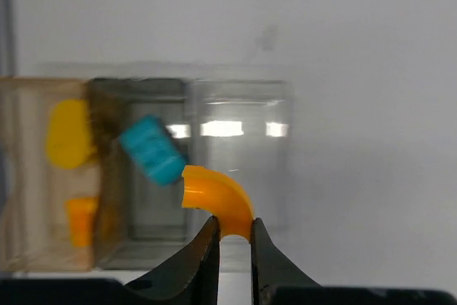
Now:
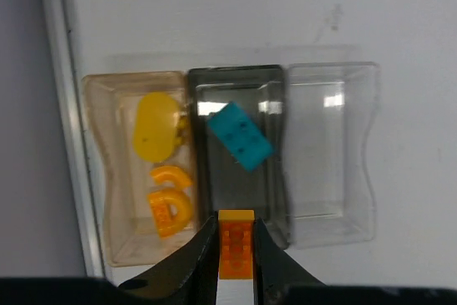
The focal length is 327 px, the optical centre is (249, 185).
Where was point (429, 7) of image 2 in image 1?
[368, 33]
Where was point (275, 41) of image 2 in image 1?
[205, 58]
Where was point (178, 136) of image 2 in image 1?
[89, 145]
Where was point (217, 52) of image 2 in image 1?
[145, 66]
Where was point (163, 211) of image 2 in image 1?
[76, 219]
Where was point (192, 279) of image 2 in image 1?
on the gripper
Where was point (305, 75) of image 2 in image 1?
[233, 94]
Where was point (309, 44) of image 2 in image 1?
[239, 63]
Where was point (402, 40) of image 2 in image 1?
[338, 65]
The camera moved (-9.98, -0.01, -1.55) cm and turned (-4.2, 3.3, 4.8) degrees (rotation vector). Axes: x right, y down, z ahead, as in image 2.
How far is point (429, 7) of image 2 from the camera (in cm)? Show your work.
Match in image 1: (368, 33)
Lens distortion: small
Without the rotation = (368, 33) rotated by (4.2, -3.3, -4.8) degrees = (337, -3)
Disparity in x = 337 - 429 = -92 px
Pixels from centre = 337 - 249 = 88 px
Depth = (focal length × move right - pixels from centre × move ahead) / disparity = (327 × (-9.98) - 88 × (-1.55)) / (-92) = (-3263.46 - (-136.4)) / (-92) = -3127.06 / (-92) = 34.0 cm
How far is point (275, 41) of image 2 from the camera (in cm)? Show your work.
Match in image 1: (205, 58)
Lens distortion: small
Without the rotation = (205, 58) rotated by (4.2, -3.3, -4.8) degrees = (172, 33)
Disparity in x = 172 - 275 = -103 px
Pixels from centre = 172 - 249 = -77 px
Depth = (focal length × move right - pixels from centre × move ahead) / disparity = (327 × (-9.98) - (-77) × (-1.55)) / (-103) = (-3263.46 - 119.35) / (-103) = -3382.81 / (-103) = 32.8 cm
